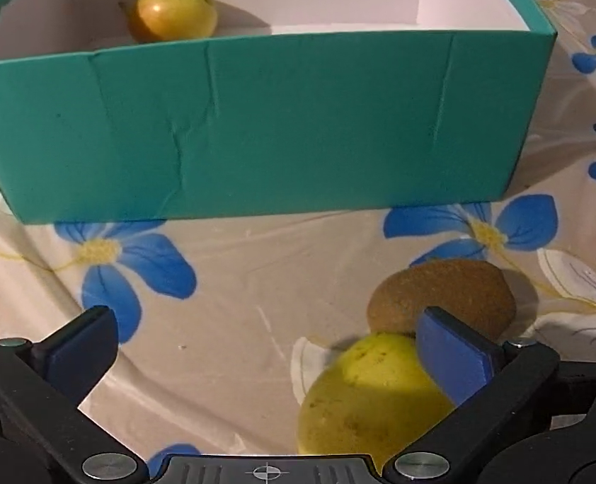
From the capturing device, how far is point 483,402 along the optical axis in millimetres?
77

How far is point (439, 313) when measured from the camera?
13.4cm

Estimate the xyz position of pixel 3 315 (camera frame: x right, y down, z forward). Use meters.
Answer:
(-0.149, 0.041, 0.240)

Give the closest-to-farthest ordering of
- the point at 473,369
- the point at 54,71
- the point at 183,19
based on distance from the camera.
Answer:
the point at 473,369, the point at 54,71, the point at 183,19

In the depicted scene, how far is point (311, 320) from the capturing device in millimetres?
247

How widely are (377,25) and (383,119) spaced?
0.212 meters

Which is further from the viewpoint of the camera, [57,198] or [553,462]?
[57,198]

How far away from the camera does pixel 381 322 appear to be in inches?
8.61

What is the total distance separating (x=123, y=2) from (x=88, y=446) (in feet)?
1.284

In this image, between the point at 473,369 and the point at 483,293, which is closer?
the point at 473,369

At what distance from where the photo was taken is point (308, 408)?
0.176 metres

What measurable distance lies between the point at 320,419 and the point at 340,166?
0.130m

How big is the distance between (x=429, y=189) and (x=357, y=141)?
0.185 ft

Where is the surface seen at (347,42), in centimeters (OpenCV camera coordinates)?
(2.1, -8.0, 20.1)

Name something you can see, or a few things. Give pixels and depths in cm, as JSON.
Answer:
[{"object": "yellow fruit", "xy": [370, 401], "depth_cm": 16.6}, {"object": "yellow pear", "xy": [177, 10], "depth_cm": 33.4}, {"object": "kiwi", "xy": [441, 293], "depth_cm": 21.4}, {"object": "teal box", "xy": [264, 129], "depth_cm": 23.4}]

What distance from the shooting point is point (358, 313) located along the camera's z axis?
24.9 centimetres

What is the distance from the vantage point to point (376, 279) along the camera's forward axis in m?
0.261

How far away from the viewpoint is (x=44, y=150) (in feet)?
0.763
